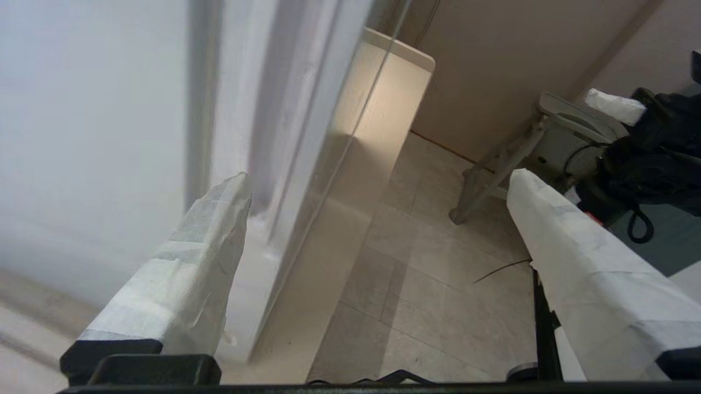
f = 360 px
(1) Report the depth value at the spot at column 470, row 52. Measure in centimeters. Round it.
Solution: 188 cm
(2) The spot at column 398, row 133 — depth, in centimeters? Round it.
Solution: 63 cm
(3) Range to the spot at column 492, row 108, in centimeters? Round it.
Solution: 203 cm
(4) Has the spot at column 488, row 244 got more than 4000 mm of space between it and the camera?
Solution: no
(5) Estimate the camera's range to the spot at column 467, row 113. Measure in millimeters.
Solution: 2111 mm
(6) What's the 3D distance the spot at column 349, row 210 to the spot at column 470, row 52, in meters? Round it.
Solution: 1.76 m
